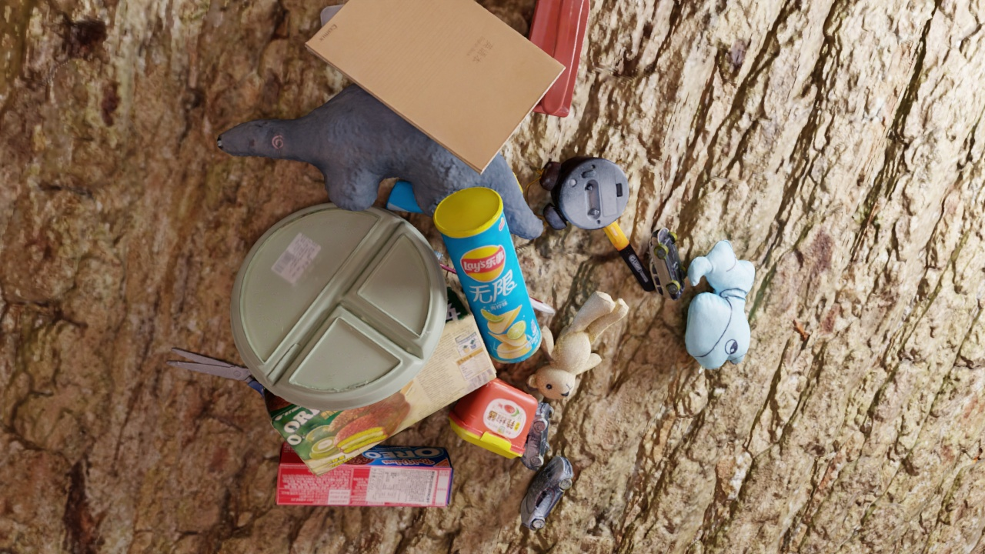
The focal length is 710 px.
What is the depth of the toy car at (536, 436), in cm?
90.3
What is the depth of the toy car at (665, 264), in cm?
86.8
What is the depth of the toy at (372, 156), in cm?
73.9
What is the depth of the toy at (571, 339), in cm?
86.3
